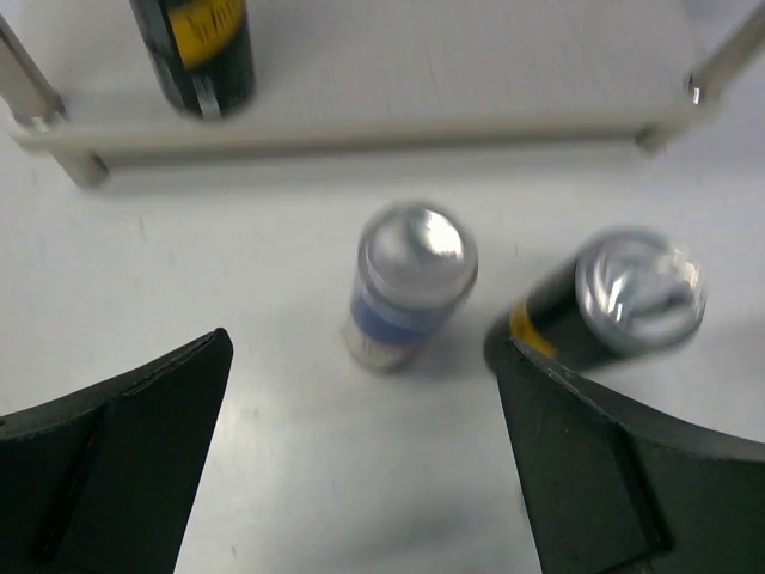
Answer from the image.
The separation between the fingertips and the blue-and-silver can at (418, 256) measures 5.3 cm.
Relative to my fingers, the black-gold can at (628, 298) is on my right.
The axial distance from the jaws to the black-gold can at (628, 298) is 3.4 cm.
